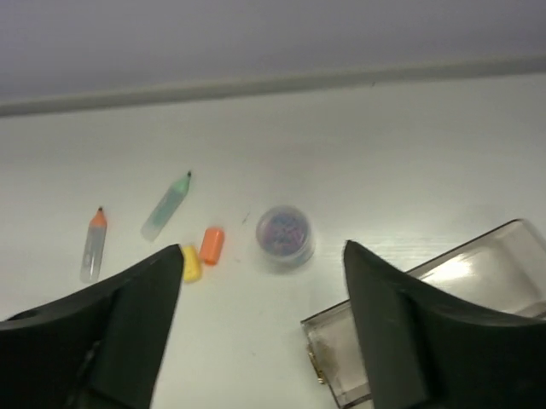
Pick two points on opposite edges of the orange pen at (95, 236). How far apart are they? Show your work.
Actual size ≈ 10.6 cm
Opposite edges: (88, 282), (101, 207)
Size in the image = √((101 − 88)² + (282 − 207)²) = 76 px
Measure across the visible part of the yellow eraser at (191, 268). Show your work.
Actual size ≈ 4.5 cm
Opposite edges: (191, 245), (192, 281)
Size in the image = √((192 − 191)² + (281 − 245)²) = 36 px
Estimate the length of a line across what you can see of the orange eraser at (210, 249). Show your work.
Actual size ≈ 4.4 cm
Opposite edges: (207, 263), (217, 228)
Size in the image = √((217 − 207)² + (263 − 228)²) = 36 px
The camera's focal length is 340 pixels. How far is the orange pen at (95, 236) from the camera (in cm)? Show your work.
Distance from the camera = focal length × actual size / size in the image = 340 × 10.6 / 76 = 47.4 cm
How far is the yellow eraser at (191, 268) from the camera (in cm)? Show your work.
Distance from the camera = focal length × actual size / size in the image = 340 × 4.5 / 36 = 42.5 cm
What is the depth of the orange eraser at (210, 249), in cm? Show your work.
Distance from the camera = focal length × actual size / size in the image = 340 × 4.4 / 36 = 41.6 cm
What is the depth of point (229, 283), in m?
0.404
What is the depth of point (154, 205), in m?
0.466
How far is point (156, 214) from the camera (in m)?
0.454
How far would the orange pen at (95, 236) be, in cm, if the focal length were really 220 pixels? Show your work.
Distance from the camera = focal length × actual size / size in the image = 220 × 10.6 / 76 = 30.7 cm
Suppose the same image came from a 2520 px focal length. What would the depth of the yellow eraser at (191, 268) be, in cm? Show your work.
Distance from the camera = focal length × actual size / size in the image = 2520 × 4.5 / 36 = 315.0 cm
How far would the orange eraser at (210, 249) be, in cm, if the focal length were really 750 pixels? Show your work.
Distance from the camera = focal length × actual size / size in the image = 750 × 4.4 / 36 = 91.7 cm
